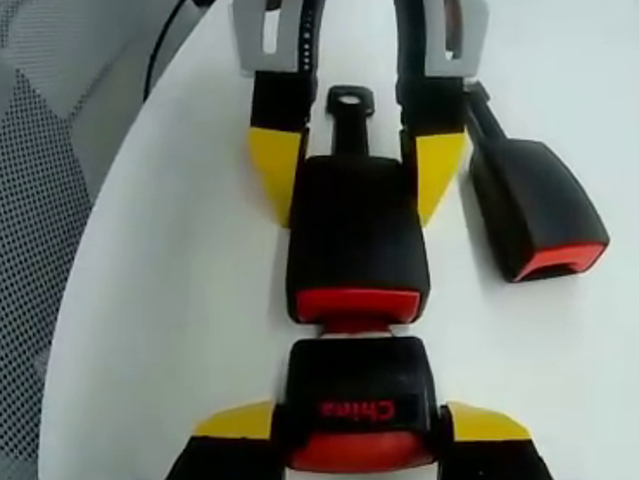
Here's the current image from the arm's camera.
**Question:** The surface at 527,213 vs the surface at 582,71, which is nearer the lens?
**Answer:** surface at 527,213

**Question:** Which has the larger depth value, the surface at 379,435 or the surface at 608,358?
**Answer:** surface at 608,358

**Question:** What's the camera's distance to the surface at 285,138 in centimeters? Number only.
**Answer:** 14.0

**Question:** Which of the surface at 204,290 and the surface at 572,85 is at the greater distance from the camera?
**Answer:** surface at 572,85

